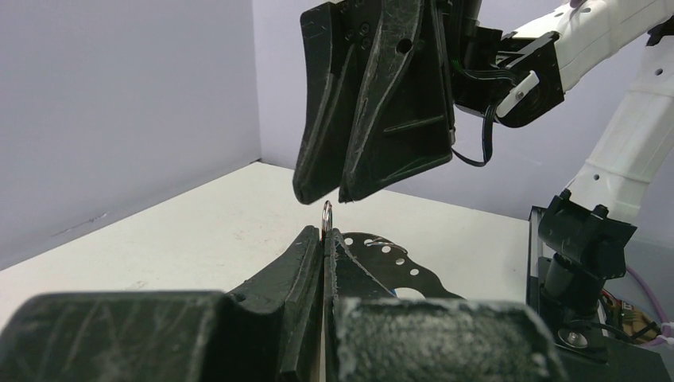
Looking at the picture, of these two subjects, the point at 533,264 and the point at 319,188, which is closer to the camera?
the point at 319,188

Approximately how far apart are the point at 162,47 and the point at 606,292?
89.7cm

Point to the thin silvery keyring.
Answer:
(327, 215)

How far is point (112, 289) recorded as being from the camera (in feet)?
1.582

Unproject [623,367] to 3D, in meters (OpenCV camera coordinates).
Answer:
(0.321, 0.191, 0.379)

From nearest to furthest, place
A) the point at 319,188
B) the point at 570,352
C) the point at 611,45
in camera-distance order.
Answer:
1. the point at 319,188
2. the point at 611,45
3. the point at 570,352

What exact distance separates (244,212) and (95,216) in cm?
28.9

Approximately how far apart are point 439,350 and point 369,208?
27.61 inches

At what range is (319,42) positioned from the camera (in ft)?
0.639

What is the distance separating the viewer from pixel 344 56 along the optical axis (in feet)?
0.635

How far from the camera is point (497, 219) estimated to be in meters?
0.702

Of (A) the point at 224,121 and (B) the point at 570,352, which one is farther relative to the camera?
(A) the point at 224,121

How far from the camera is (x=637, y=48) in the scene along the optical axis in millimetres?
568

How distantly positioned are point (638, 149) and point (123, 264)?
69.5 cm

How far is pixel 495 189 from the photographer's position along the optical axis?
0.763m

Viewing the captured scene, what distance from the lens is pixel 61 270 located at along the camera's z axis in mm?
520

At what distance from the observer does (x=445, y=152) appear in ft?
0.628

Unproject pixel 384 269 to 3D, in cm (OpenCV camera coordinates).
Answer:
(7.6, 11.5, 53.5)
